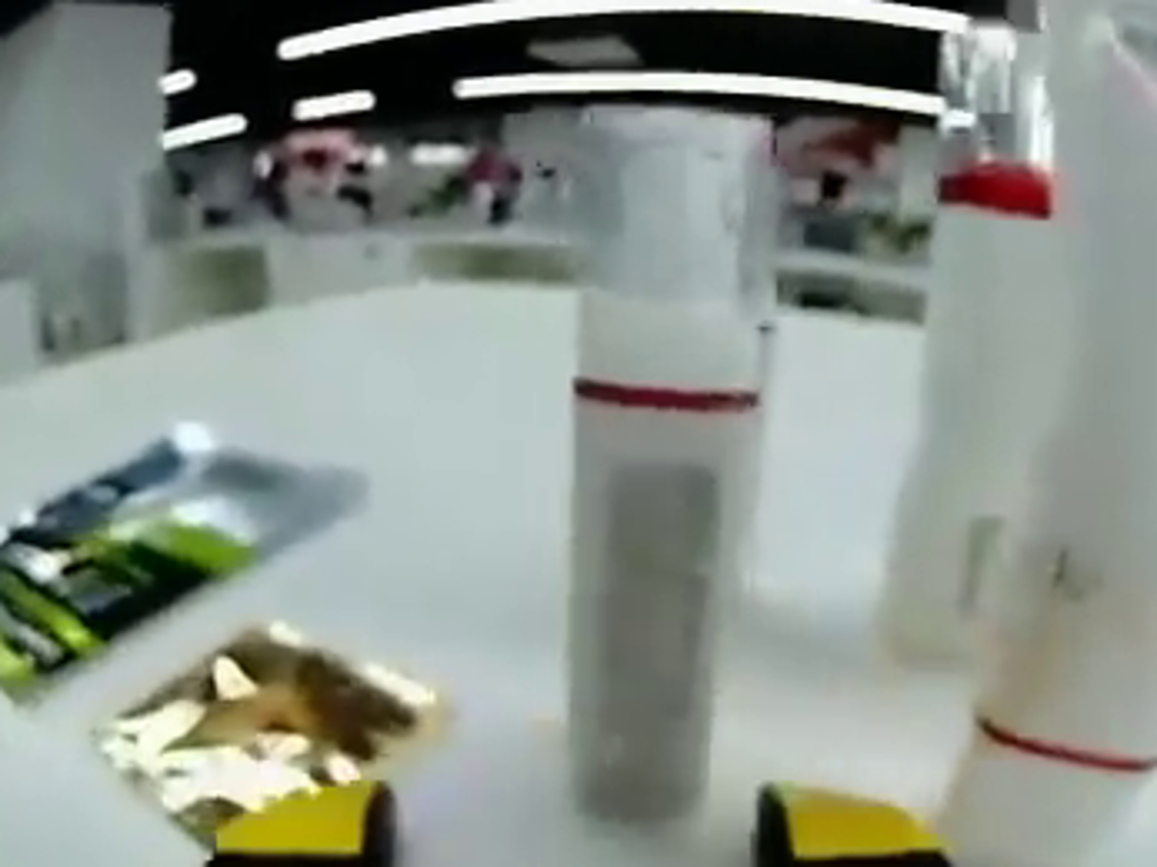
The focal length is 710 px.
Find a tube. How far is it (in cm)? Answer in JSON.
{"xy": [668, 335], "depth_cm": 9.9}
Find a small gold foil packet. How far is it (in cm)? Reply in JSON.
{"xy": [281, 718], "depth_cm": 15.0}
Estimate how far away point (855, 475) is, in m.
0.32
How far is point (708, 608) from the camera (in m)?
0.12
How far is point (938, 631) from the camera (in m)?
0.17
